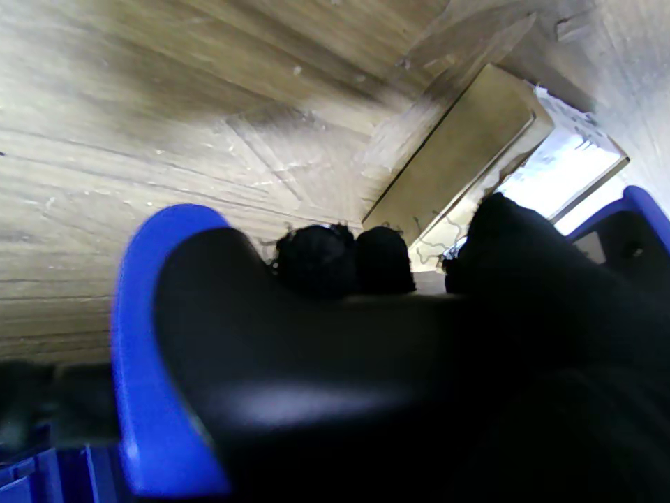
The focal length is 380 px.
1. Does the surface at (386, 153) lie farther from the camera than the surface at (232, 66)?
Yes.
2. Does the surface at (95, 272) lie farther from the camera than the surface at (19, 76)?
Yes.
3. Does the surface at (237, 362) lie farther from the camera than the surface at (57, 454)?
No.
